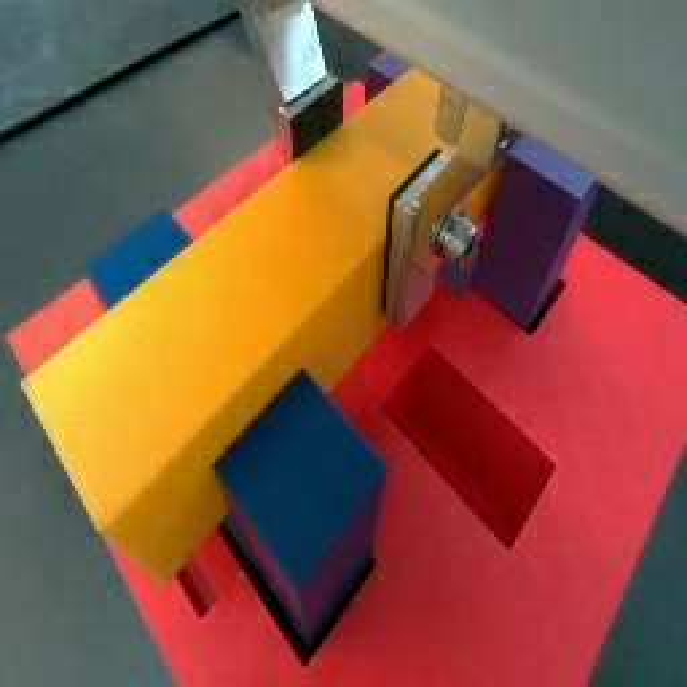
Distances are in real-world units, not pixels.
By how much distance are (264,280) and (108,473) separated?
0.048 metres

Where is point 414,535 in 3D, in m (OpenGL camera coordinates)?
(0.027, -0.050, -0.145)

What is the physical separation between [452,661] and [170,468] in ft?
0.320

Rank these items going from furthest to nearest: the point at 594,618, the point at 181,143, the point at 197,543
the point at 181,143 > the point at 594,618 > the point at 197,543

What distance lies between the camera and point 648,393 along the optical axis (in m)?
0.171

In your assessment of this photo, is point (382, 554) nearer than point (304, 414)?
No

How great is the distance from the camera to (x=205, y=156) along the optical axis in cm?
32.9

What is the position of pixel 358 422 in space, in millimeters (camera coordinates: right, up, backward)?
(9, -23, -165)

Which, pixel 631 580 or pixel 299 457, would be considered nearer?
pixel 299 457

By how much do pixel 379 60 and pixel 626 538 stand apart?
171 millimetres

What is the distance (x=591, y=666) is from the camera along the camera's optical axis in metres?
0.127

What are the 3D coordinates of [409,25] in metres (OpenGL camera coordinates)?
(0.012, 0.038, -0.066)

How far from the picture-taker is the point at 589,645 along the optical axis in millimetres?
129

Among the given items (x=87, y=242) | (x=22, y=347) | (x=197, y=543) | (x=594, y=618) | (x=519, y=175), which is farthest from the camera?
(x=87, y=242)

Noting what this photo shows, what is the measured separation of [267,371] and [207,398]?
14 mm

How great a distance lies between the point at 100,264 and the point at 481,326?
0.150 metres

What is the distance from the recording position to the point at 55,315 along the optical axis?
0.622 ft

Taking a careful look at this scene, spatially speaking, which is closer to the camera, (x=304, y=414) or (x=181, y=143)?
(x=304, y=414)

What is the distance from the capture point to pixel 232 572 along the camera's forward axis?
0.484ft

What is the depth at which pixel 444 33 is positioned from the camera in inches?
2.43

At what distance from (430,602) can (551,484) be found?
57 millimetres

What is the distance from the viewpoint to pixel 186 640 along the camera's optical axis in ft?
0.426

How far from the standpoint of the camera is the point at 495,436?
0.177 metres
